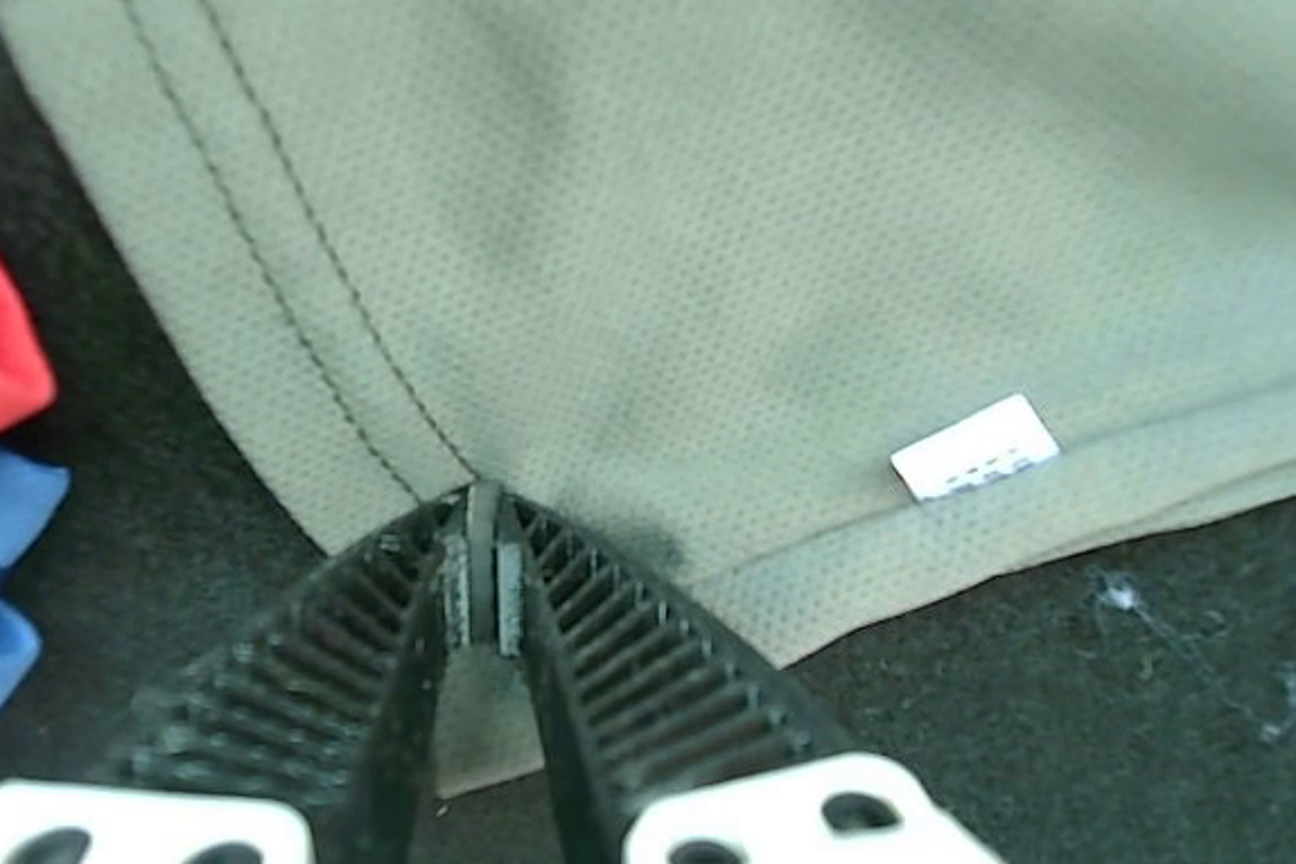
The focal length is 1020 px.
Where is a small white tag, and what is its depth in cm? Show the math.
Location: (1001, 438)
Endpoints: (907, 484), (1042, 421)
Span in pixels = sqrt((1042 - 907)**2 + (484 - 421)**2) = 149 px
Actual span ~ 2.2 cm
Depth = focal length * actual span / span in pixels = 1020 * 2.2 / 149 = 15.1 cm
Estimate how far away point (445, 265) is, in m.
0.140
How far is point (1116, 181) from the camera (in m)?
0.146
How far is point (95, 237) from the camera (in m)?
0.129
